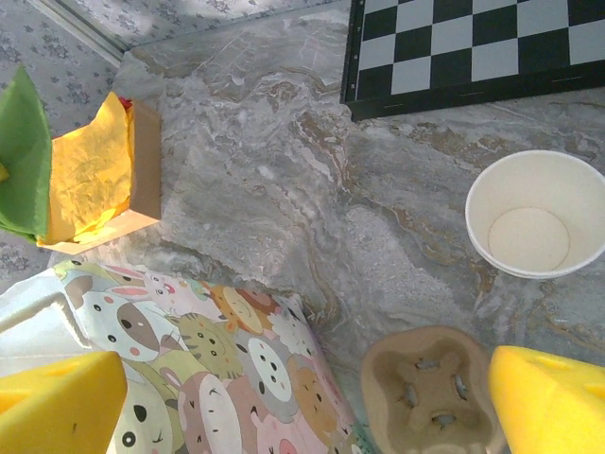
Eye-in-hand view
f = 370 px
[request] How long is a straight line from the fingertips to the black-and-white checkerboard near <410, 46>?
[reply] Around 40.3 cm
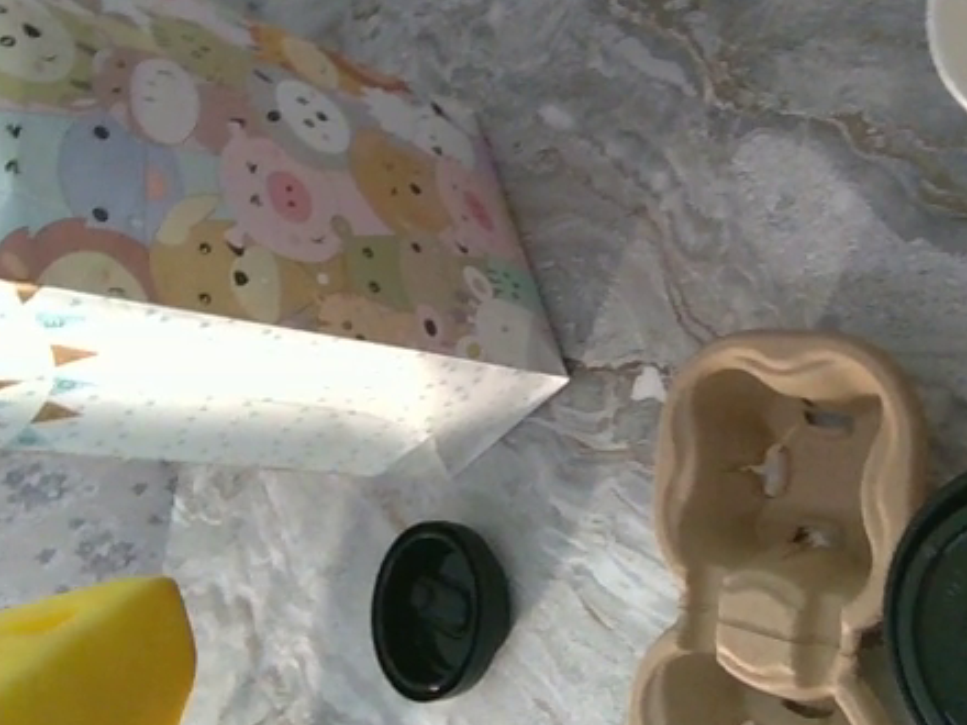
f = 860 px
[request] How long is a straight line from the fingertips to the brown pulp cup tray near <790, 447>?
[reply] Around 27.5 cm
